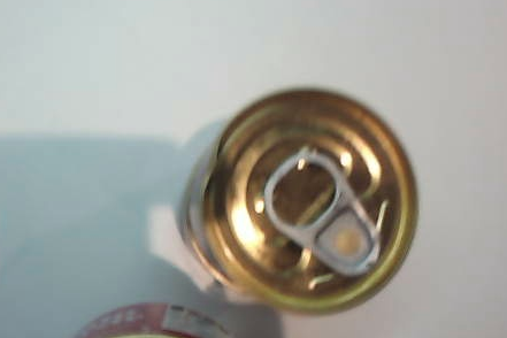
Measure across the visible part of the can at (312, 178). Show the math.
True size ≈ 5.2 cm
Edge pixels: (264, 300), (345, 97)
Size in the image = √((345 − 264)² + (300 − 97)²) = 219 px
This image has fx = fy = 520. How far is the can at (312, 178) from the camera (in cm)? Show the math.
Depth = focal length × true size / size in the image = 520 × 5.2 / 219 = 12.3 cm
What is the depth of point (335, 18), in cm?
20.7
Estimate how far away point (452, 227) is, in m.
0.203
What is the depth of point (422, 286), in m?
0.199
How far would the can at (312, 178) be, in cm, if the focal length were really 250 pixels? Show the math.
Depth = focal length × true size / size in the image = 250 × 5.2 / 219 = 5.9 cm
